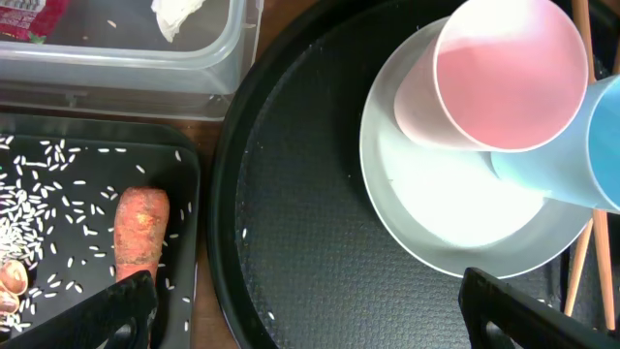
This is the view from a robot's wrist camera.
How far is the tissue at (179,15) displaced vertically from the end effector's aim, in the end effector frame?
7.6 cm up

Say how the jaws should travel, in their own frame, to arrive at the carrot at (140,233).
10.3 cm left, then 4.4 cm down, then 8.5 cm forward

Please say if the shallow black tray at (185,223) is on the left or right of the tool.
left

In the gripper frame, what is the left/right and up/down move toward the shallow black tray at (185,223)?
8.7 cm left, then 5.5 cm down

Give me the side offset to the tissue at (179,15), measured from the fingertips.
8.5 cm left

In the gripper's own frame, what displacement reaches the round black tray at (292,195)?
1.3 cm left, then 4.1 cm down, then 12.8 cm forward

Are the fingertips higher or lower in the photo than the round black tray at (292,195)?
lower

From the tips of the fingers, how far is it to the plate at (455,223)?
~18.1 cm

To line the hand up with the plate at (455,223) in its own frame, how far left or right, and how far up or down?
11.1 cm right, then 6.6 cm down

